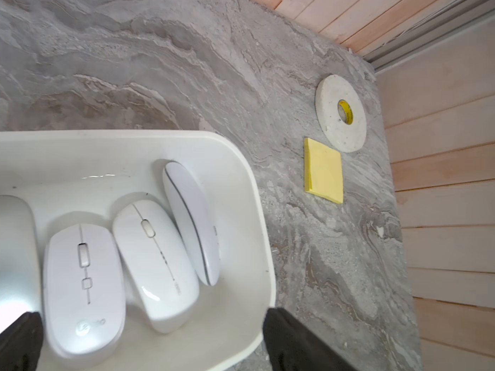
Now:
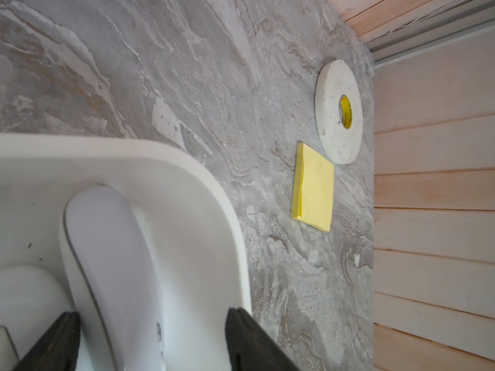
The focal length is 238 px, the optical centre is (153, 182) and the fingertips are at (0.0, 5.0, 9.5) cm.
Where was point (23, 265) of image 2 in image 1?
[148, 199]
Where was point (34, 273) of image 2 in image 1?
[153, 202]
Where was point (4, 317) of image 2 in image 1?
[146, 216]
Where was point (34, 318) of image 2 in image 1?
[157, 219]
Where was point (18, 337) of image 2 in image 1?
[153, 224]
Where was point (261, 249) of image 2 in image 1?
[282, 212]
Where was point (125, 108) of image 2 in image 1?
[184, 125]
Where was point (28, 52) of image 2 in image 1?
[138, 104]
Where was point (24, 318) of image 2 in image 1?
[153, 218]
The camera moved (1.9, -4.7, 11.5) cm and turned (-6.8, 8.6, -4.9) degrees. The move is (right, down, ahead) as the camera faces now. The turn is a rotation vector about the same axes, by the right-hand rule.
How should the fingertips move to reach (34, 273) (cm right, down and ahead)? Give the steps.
Same point in image 1: (153, 202)
Lens distortion: small
Without the rotation = (153, 202) rotated by (6.8, -8.6, 4.9) degrees = (117, 172)
Shift in y = 172 - 273 = -101 px
Pixels from centre = 172 - 182 = -10 px
Depth = (focal length × move down - pixels from centre × move ahead) / shift = (238 × (-4.7) - (-10) × 11.5) / (-101) = (-1118.6 - (-115)) / (-101) = -1003.6 / (-101) = 9.9 cm
Right of the camera ≈ -5.0 cm
Down from the camera ≈ 3.5 cm
Offset = (right, down, depth) - fingertips = (-5.0, 3.5, 9.9) - (0.0, 5.0, 9.5) = (-5.0, -1.5, 0.4) cm
Between the fingers? maybe
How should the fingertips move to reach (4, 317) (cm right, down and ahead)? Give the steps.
Same point in image 1: (146, 216)
Lens distortion: small
Without the rotation = (146, 216) rotated by (6.8, -8.6, 4.9) degrees = (108, 186)
Shift in y = 186 - 317 = -131 px
Pixels from centre = 186 - 182 = 4 px
Depth = (focal length × move down - pixels from centre × move ahead) / shift = (238 × (-4.7) - 4 × 11.5) / (-131) = (-1118.6 - 46) / (-131) = -1164.6 / (-131) = 8.9 cm
Right of the camera ≈ -5.6 cm
Down from the camera ≈ 4.7 cm
Offset = (right, down, depth) - fingertips = (-5.6, 4.7, 8.9) - (0.0, 5.0, 9.5) = (-5.6, -0.3, -0.6) cm
Between the fingers? no
